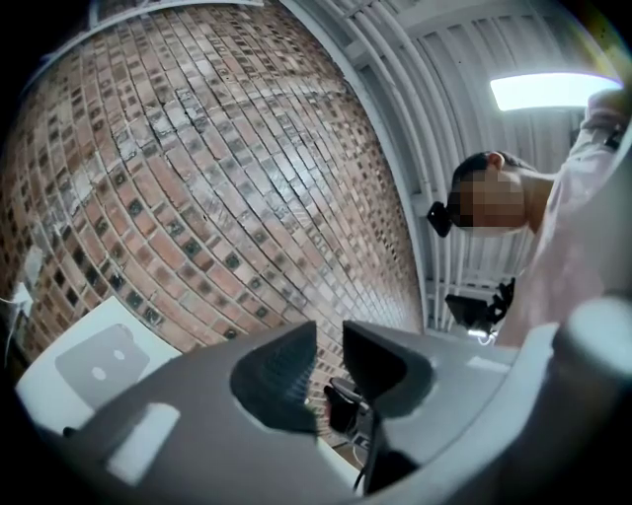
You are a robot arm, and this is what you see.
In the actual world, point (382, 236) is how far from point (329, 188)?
About 542 millimeters.

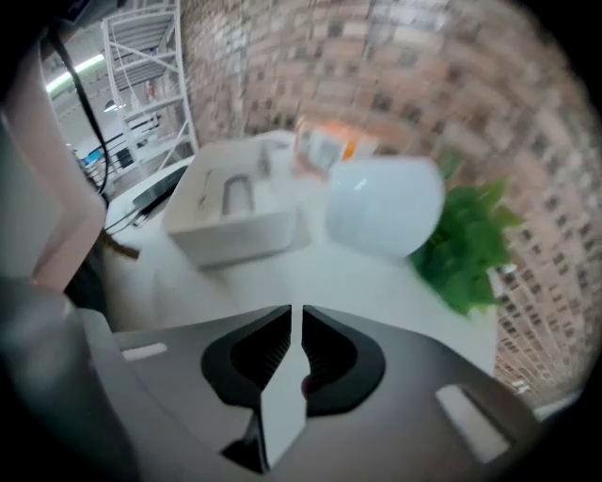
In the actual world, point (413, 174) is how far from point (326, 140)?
About 182 millimeters.

